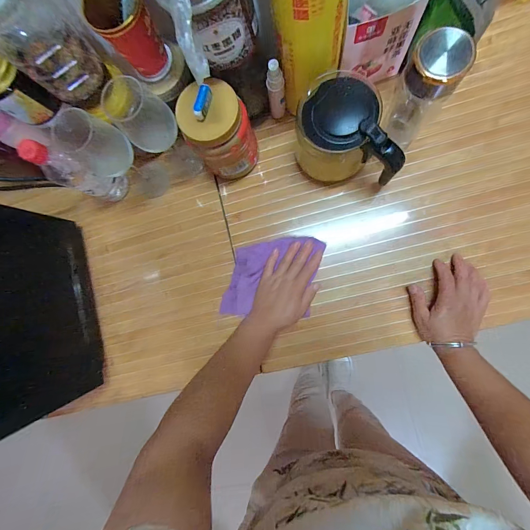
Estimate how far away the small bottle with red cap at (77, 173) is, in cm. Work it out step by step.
Edges: (16, 150), (127, 192)
True size ≈ 20.1 cm
Size in the image = √((127 - 16)² + (192 - 150)²) = 119 px
Focal length ≈ 290 px
Depth = focal length · true size / size in the image = 290 · 20.1 / 119 = 49.0 cm
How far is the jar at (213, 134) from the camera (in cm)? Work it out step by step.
Edges: (193, 82), (241, 177)
True size ≈ 17.2 cm
Size in the image = √((241 - 193)² + (177 - 82)²) = 106 px
Depth = focal length · true size / size in the image = 290 · 17.2 / 106 = 47.1 cm
